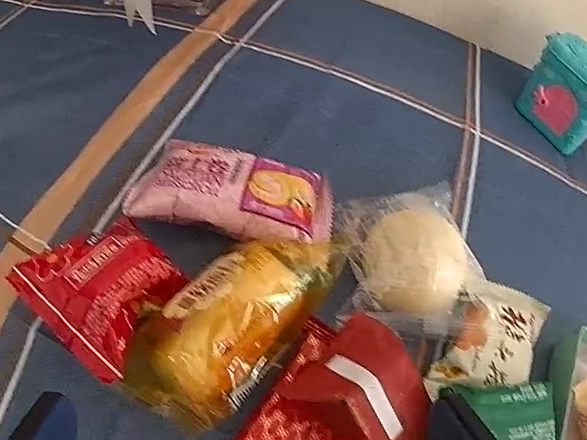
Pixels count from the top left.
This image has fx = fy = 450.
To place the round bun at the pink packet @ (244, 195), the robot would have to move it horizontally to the left in the image.
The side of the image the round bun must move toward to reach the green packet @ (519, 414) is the right.
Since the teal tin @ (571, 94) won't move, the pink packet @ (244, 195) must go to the right in the image to meet it.
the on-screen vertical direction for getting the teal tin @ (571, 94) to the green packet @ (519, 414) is down
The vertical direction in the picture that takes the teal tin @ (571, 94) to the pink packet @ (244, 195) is down.
